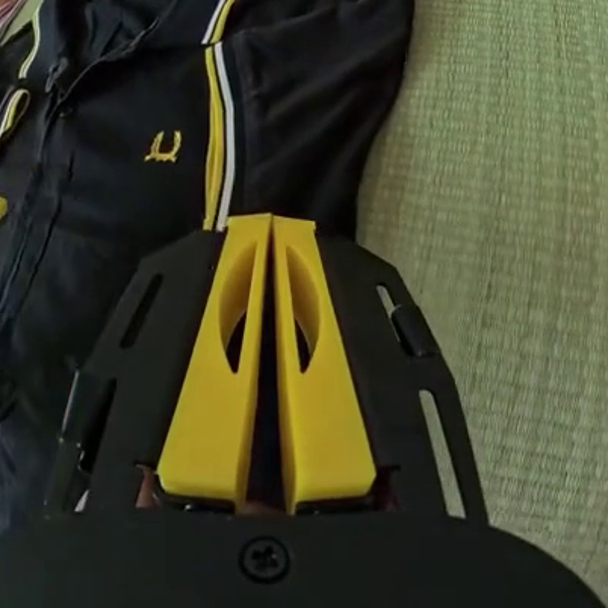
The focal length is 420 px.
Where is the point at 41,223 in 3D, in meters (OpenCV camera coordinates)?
(-0.209, -0.058, 0.291)

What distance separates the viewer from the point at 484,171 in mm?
211

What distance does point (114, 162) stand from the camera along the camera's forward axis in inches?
11.07

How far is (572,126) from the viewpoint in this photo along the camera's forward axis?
201 mm

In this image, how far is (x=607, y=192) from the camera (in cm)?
19.0

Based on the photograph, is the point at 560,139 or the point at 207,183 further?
the point at 207,183

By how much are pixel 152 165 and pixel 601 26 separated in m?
0.329

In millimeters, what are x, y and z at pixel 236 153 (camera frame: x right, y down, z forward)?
(-41, -92, 244)

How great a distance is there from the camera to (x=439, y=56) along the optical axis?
0.230 meters

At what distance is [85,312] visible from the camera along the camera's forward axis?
26.1 cm

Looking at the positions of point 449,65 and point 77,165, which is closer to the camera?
point 449,65

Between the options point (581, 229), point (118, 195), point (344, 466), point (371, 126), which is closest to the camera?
point (344, 466)

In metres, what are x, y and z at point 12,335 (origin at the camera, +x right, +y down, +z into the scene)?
(-0.219, 0.031, 0.275)

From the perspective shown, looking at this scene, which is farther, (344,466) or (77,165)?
(77,165)

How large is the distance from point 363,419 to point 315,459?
0.037 feet

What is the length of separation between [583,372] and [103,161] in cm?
33.7

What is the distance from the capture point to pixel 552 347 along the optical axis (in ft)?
0.612

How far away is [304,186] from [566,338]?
0.159 m

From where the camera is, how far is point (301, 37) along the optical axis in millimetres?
243

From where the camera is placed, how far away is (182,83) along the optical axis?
28.0 centimetres

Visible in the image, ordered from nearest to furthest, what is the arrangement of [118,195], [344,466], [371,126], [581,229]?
1. [344,466]
2. [581,229]
3. [371,126]
4. [118,195]

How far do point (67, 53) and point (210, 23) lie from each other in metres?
0.171

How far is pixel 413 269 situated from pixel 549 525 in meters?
0.144
